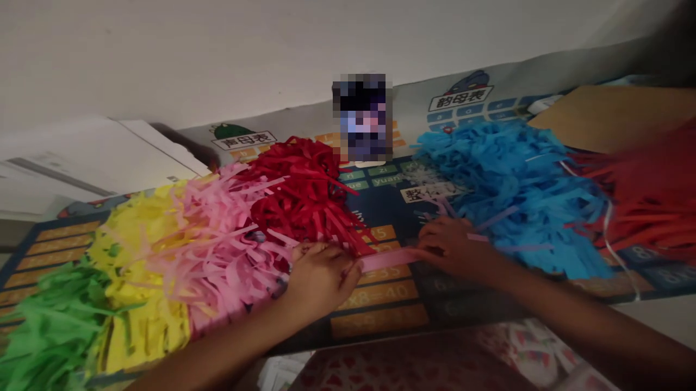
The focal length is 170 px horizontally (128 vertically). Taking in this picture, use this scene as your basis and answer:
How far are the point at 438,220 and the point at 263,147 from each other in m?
0.433

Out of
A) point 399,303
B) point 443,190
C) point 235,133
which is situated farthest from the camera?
point 235,133

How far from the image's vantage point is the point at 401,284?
0.264 m

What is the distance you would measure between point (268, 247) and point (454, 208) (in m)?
0.336

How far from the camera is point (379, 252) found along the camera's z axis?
28.7 cm

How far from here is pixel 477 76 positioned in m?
0.320

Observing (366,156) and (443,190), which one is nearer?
(443,190)

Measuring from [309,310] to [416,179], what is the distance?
0.320 meters

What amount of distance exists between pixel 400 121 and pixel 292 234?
40.5 centimetres

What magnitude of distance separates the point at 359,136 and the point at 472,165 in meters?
0.245

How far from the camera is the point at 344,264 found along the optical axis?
0.786ft

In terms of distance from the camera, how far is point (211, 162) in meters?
0.417

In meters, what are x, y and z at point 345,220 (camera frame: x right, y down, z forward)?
(-0.013, 0.061, 0.311)

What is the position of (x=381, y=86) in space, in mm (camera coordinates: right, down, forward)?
(43, -217, 257)

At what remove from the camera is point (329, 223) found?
12.14 inches

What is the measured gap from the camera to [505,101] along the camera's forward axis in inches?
15.30

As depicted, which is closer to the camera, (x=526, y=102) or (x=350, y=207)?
(x=350, y=207)

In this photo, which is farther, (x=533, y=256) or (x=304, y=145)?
(x=304, y=145)

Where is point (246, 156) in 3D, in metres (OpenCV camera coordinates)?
(-0.261, -0.128, 0.424)

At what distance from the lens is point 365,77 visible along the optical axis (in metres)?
0.260

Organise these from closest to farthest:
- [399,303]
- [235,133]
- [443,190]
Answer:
1. [399,303]
2. [443,190]
3. [235,133]

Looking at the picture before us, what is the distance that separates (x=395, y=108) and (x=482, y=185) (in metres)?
0.279

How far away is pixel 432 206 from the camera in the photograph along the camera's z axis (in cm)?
31.7
